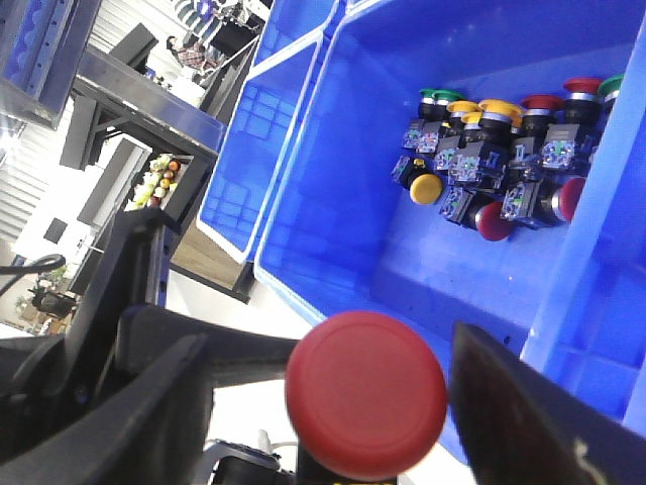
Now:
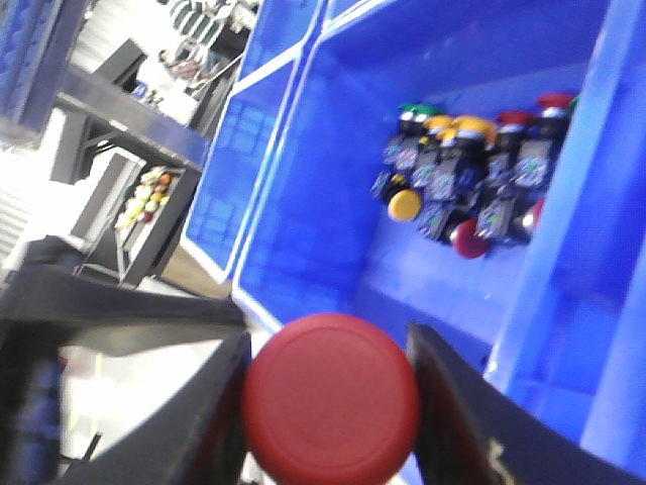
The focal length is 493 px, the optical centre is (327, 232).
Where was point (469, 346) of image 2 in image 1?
[494, 326]
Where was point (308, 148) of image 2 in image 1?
[329, 130]
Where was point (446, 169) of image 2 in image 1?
[471, 152]
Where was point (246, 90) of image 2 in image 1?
[262, 75]
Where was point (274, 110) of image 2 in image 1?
[289, 95]
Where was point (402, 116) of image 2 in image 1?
[424, 100]
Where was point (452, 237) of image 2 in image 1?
[476, 220]
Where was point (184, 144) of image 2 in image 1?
[199, 128]
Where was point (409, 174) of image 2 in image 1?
[431, 157]
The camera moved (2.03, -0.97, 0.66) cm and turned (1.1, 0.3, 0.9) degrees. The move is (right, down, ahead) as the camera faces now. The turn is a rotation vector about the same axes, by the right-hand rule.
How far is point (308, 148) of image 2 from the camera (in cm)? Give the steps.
Same point in image 1: (329, 130)
Lens distortion: small
Without the rotation = (329, 130) rotated by (-1.1, -0.3, -0.9) degrees = (325, 140)
Parallax in x = 325 - 308 = 17 px
Pixels from centre = 325 - 327 = -2 px
Depth = (focal length * move right - pixels from centre * move ahead) / parallax = (493 * 2.03 - (-2) * 0.66) / 17 = (1000.79 - (-1.32)) / 17 = 1002.11 / 17 = 58.9 cm
